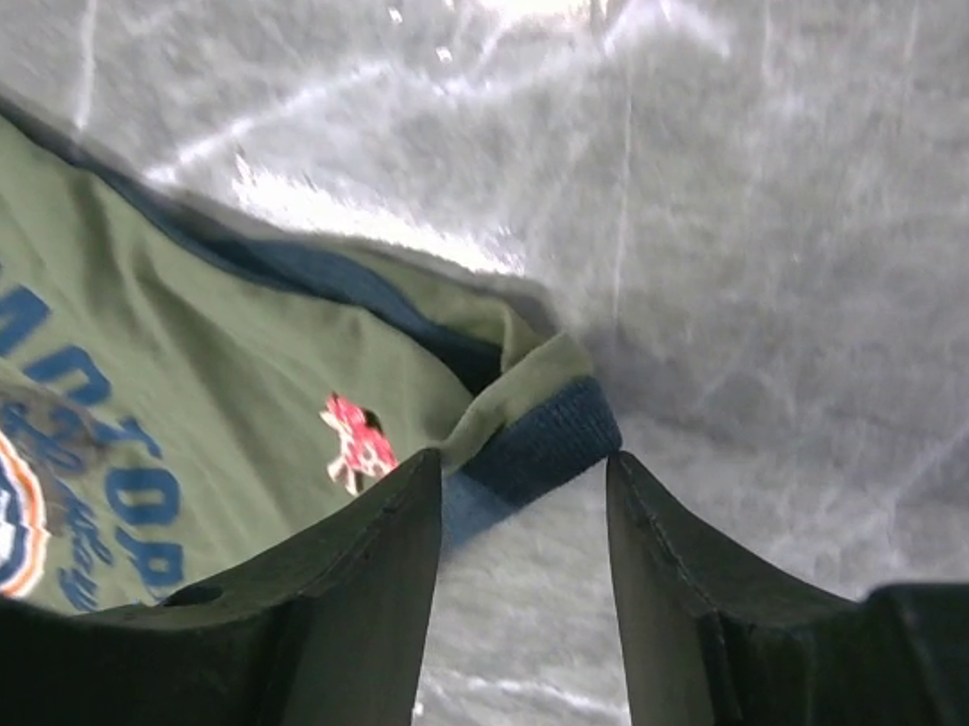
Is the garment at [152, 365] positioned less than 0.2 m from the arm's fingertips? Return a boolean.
true
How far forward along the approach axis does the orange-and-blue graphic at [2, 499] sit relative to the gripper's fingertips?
0.048 m
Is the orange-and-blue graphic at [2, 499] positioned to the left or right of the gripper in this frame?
left
